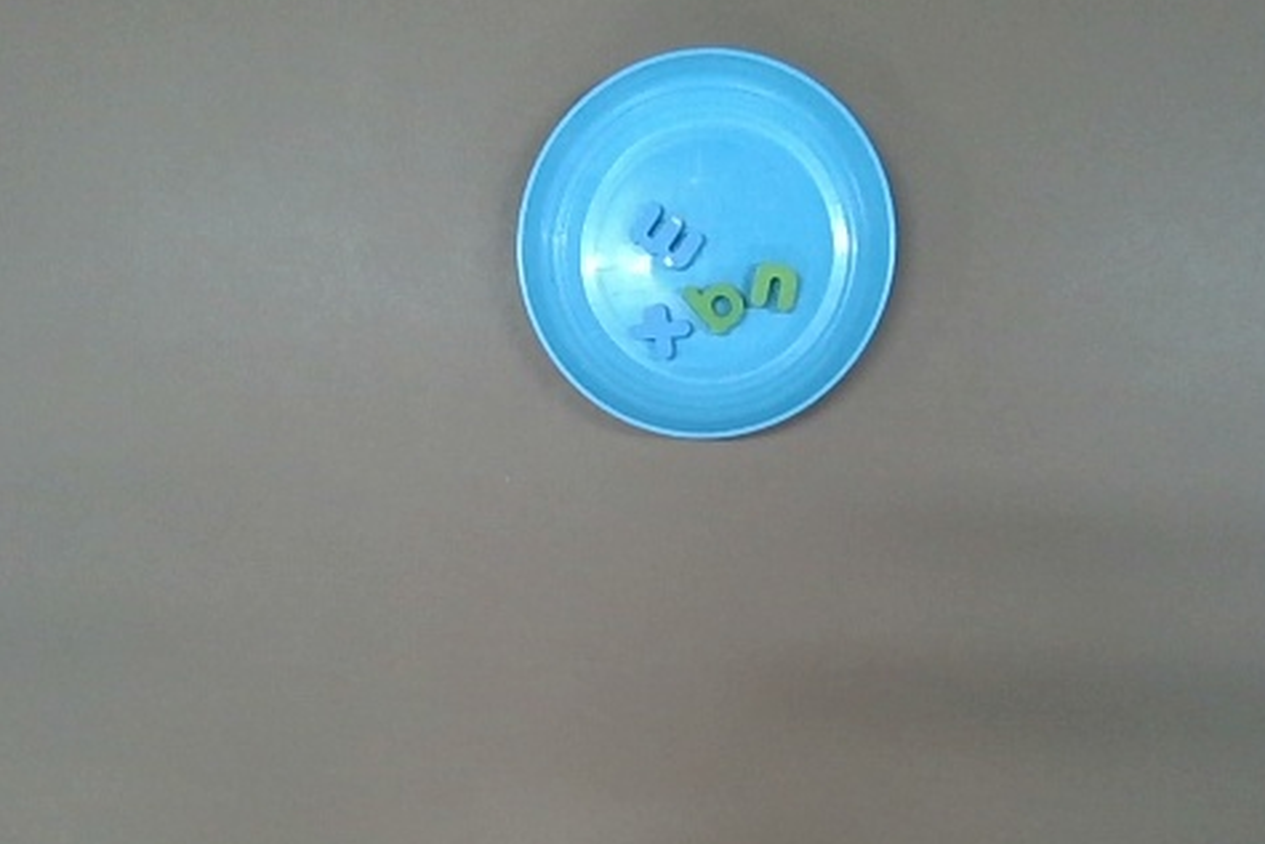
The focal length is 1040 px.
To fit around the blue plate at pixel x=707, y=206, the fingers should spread 20 cm.
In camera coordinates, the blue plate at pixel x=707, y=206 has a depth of 56 cm.
